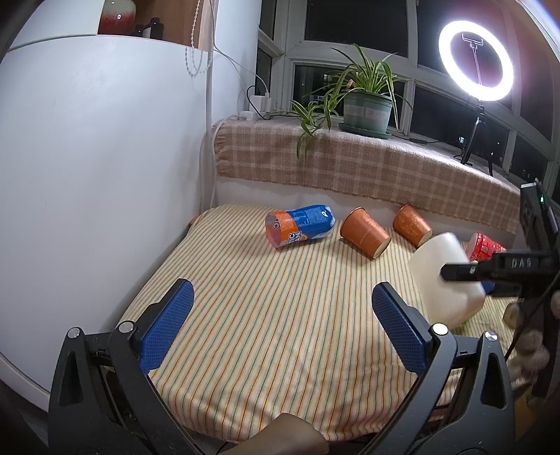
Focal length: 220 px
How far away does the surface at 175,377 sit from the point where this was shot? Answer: Roughly 0.172 metres
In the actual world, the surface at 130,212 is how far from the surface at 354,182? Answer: Roughly 0.455 metres
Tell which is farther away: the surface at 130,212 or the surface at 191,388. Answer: The surface at 130,212
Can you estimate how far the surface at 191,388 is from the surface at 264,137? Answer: Roughly 0.475 metres
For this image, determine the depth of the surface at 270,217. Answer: Roughly 0.388 metres
